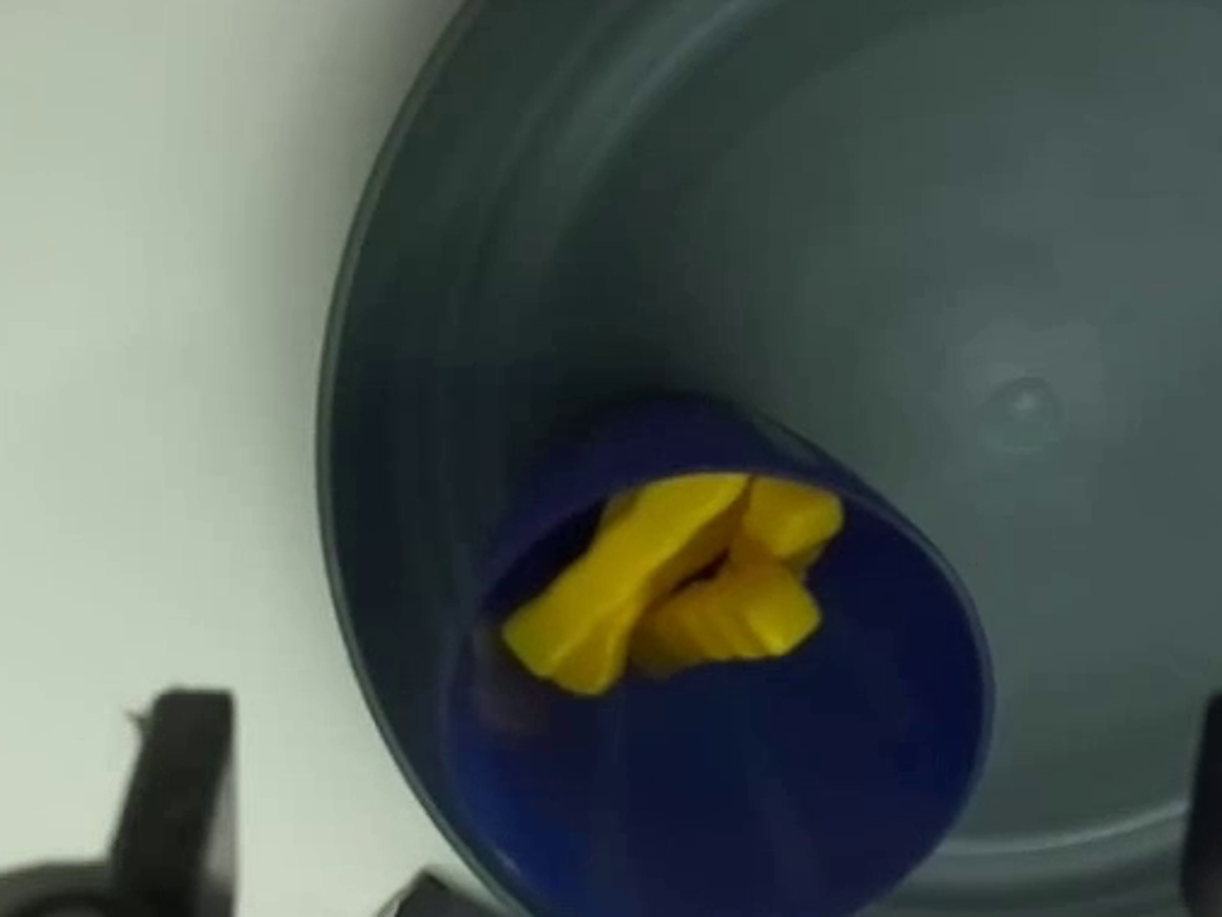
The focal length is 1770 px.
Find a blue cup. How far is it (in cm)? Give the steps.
Position in the image: (705, 806)
Edges: (485, 590), (957, 814)
Span in the image = √((957 - 485)² + (814 - 590)²) = 522 px
Physical span ≈ 8.5 cm
Depth = focal length · physical span / span in the image = 1770 · 8.5 / 522 = 28.8 cm
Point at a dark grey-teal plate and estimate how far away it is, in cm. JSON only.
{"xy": [1157, 93], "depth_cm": 29.9}
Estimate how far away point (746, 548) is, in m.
0.289
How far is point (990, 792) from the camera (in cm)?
34.3
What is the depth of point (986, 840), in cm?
34.4
